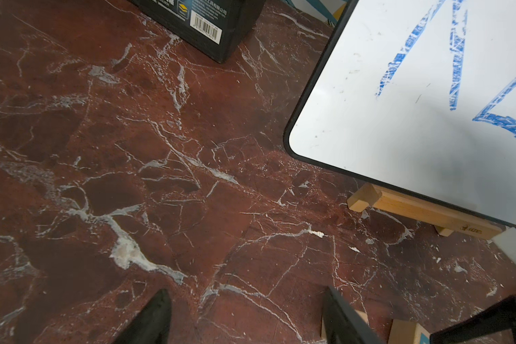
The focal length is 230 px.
<question>In the gripper frame, where vertically is the whiteboard located at [434, 105] compared with the gripper's line of pointing?
1. 42 mm down 2. 42 mm up</question>
<answer>2</answer>
<question>If I wanted my jaws lined up with the wooden stand located at [378, 197], how far would I slide sideways?
1. 142 mm to the right 2. 142 mm to the left</question>
<answer>1</answer>
<question>Tell me the sideways offset of the whiteboard located at [434, 105] relative to the end effector.
1. 171 mm to the right 2. 171 mm to the left</question>
<answer>1</answer>
<question>How far does the hand have to reach forward to get level with the wooden stand located at [378, 197]?
1. 446 mm 2. 80 mm 3. 142 mm 4. 252 mm</question>
<answer>3</answer>
<question>How far does the TCP still need to travel forward to reach the level of the whiteboard located at [434, 105]?
1. 90 mm 2. 145 mm</question>
<answer>2</answer>
